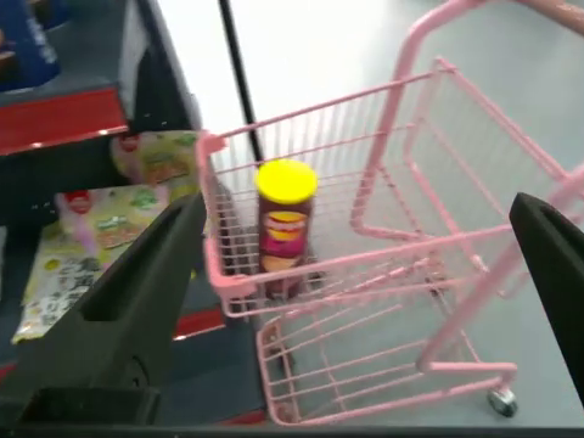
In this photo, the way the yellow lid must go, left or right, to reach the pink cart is right.
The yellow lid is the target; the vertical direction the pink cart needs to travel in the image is up.
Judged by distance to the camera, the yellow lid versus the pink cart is closer.
